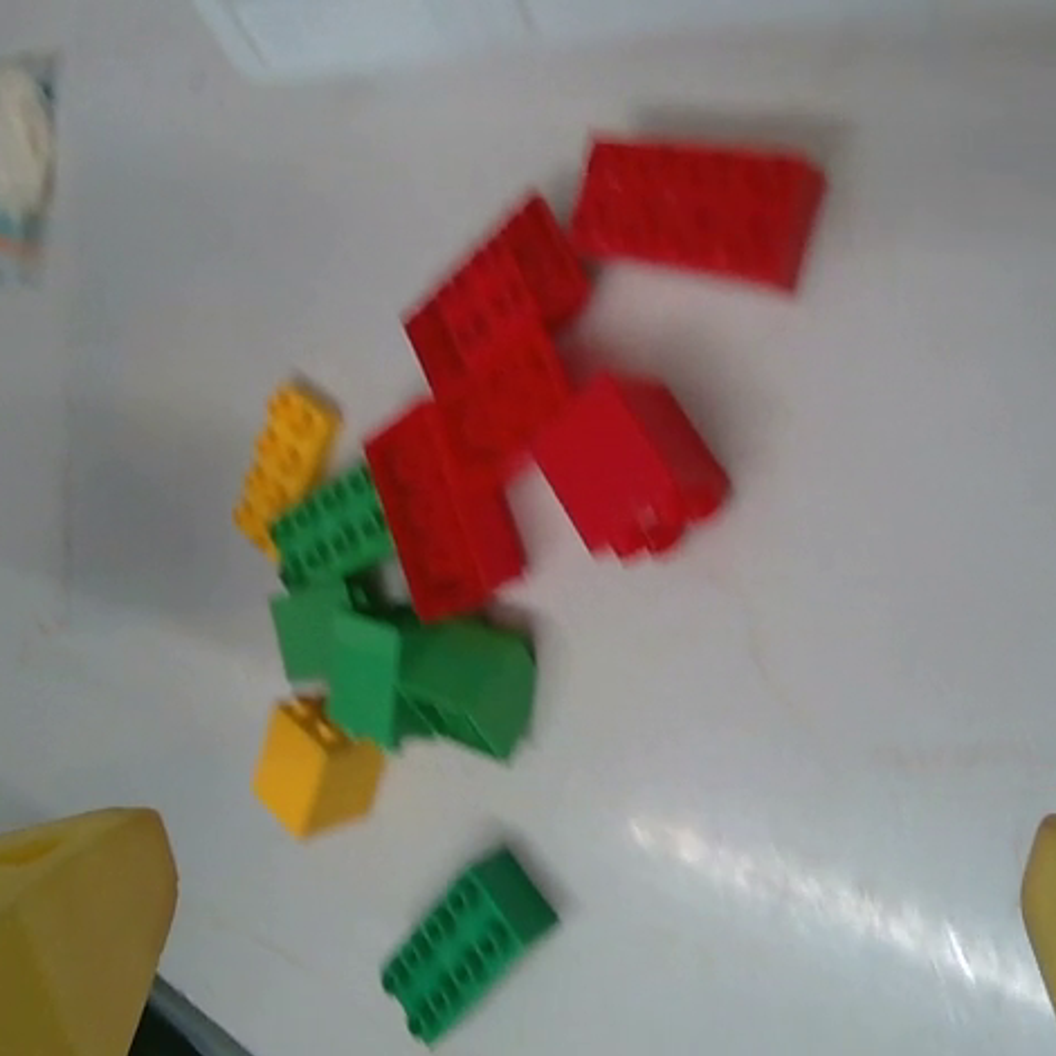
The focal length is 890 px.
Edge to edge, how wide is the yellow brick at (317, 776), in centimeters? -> 4.7 cm.
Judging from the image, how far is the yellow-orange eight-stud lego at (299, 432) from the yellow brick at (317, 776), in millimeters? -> 125 mm.
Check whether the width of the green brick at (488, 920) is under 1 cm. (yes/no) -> No.
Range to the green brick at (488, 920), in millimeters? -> 275 mm.
